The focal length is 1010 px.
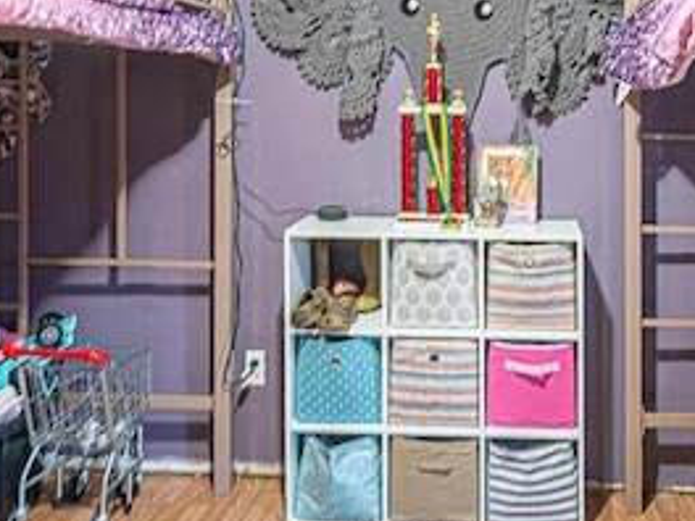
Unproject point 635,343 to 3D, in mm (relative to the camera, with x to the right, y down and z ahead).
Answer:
(962, 274, 3438)

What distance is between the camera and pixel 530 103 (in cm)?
358

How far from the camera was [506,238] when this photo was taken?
3205 millimetres

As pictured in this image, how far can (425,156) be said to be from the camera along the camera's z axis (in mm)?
3624

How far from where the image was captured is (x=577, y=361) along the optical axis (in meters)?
3.20

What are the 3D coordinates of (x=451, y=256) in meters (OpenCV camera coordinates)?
(0.33, -0.02, 3.25)

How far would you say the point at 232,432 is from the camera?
3.72 meters

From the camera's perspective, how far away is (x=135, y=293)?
377 centimetres

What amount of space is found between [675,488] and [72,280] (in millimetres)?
2326

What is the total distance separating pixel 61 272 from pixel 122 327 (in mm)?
314

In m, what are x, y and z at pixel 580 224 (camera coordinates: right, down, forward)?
(0.82, -0.13, 3.62)

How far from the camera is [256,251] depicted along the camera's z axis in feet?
12.2

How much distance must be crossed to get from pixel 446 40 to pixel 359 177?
577mm

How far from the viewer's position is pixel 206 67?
369 centimetres

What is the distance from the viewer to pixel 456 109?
3.47 metres

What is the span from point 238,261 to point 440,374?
3.00 feet

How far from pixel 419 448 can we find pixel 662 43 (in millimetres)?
1496

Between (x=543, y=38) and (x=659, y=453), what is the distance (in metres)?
1.53
